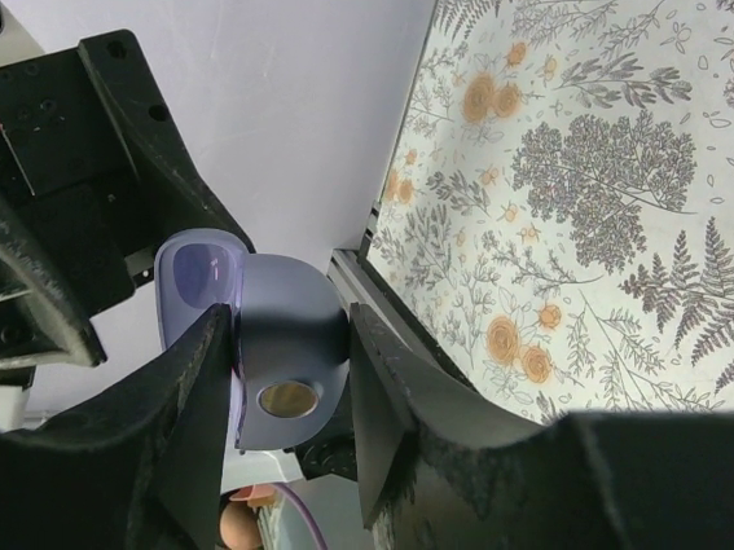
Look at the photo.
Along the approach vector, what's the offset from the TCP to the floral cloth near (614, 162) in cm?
20.1 centimetres

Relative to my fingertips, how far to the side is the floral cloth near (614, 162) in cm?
right: 21.5 centimetres

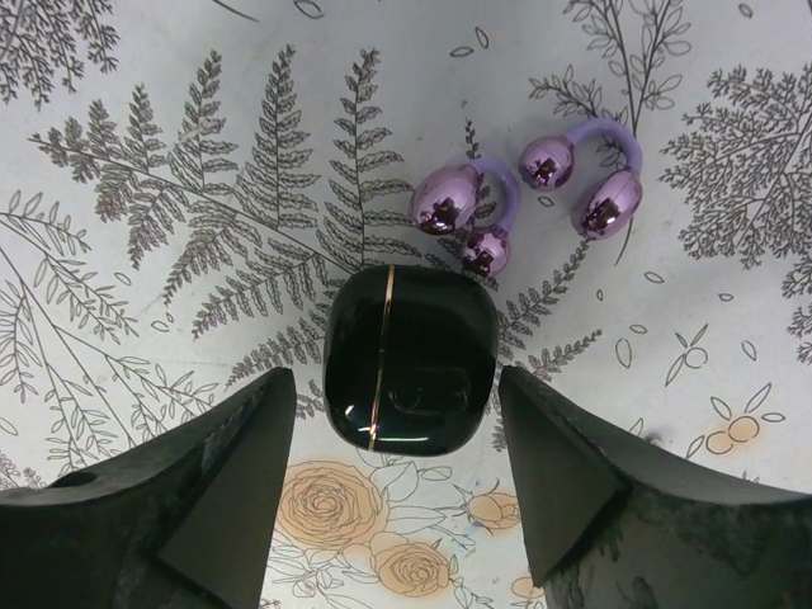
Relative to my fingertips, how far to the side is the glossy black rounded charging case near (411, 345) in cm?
right: 0.4 centimetres

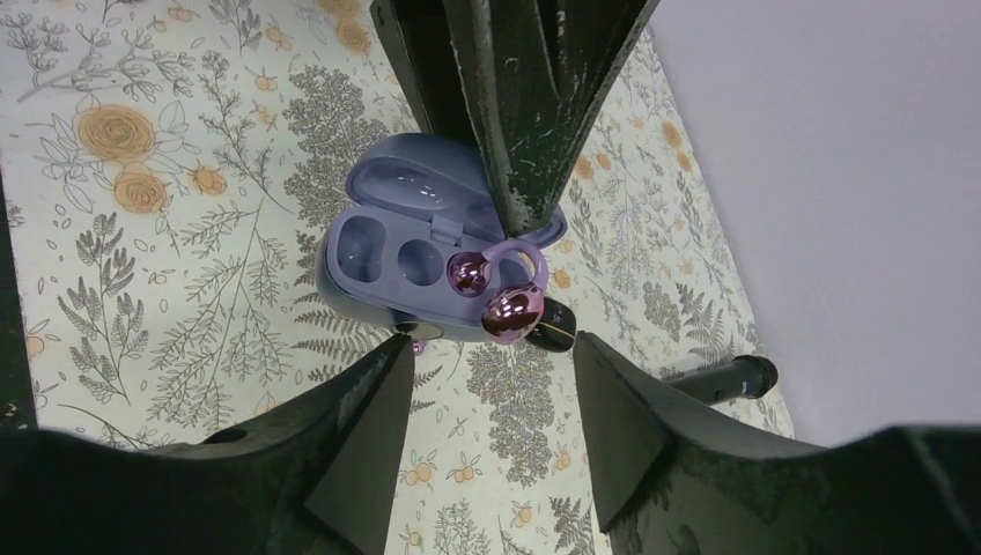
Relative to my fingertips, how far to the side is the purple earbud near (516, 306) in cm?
right: 0.6 centimetres

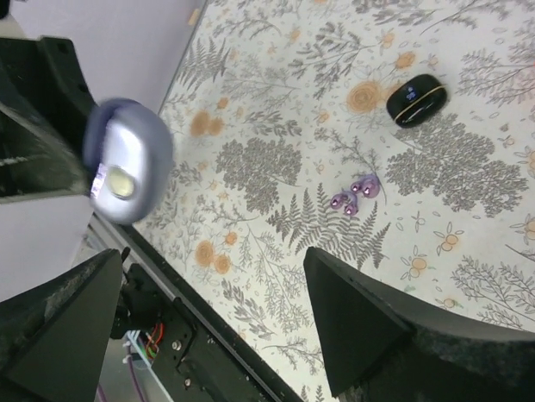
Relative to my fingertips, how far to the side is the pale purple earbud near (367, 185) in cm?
right: 16.4 centimetres

